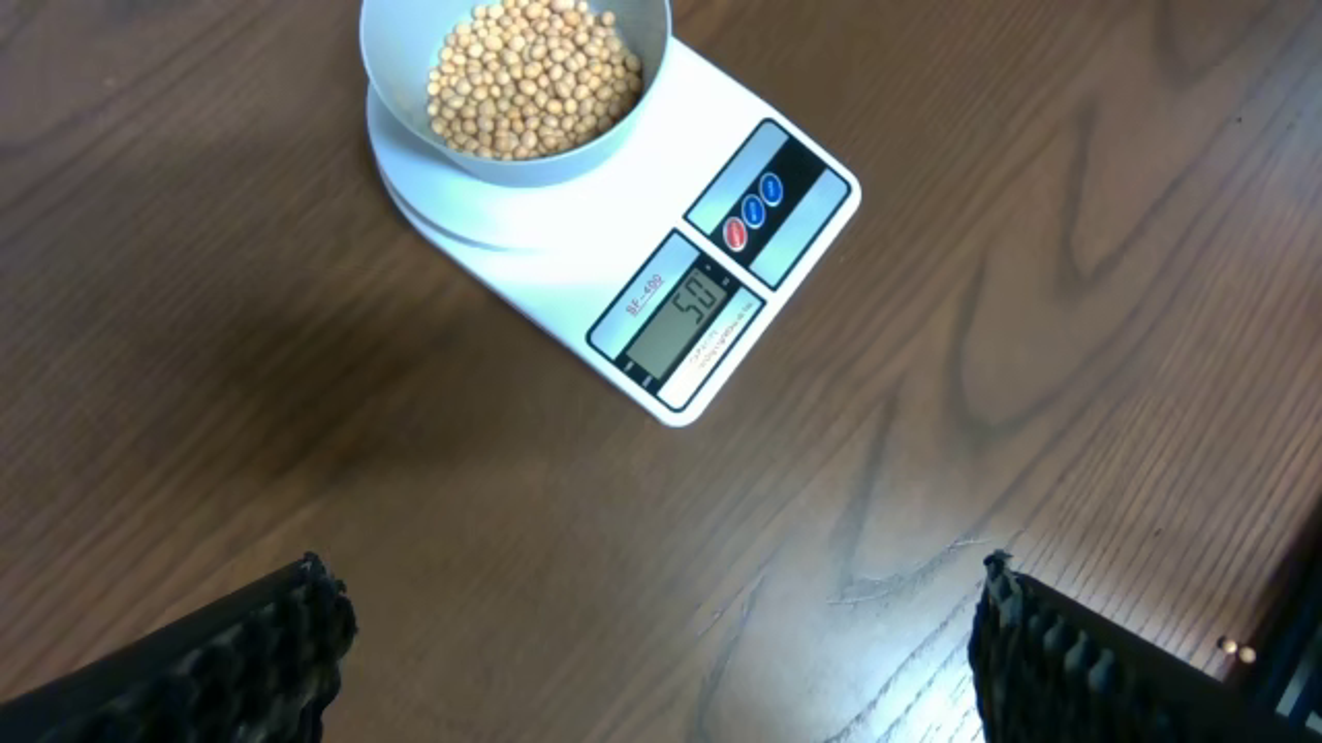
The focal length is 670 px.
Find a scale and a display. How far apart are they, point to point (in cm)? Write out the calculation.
Scale: pixel (649, 256), depth ≈ 30.7 cm
Display: pixel (695, 300), depth ≈ 30.8 cm
Difference across the image ≈ 2.9 cm
Depth difference = 30.8 − 30.7 = 0.1 cm
Straight-line distance = √(difference across the image² + depth difference²) = √(2.9² + 0.1²) = 2.9 cm
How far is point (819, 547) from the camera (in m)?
0.306
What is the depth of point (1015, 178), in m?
0.346
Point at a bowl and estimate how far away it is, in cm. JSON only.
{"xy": [397, 40], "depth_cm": 26.9}
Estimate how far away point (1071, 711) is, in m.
0.079
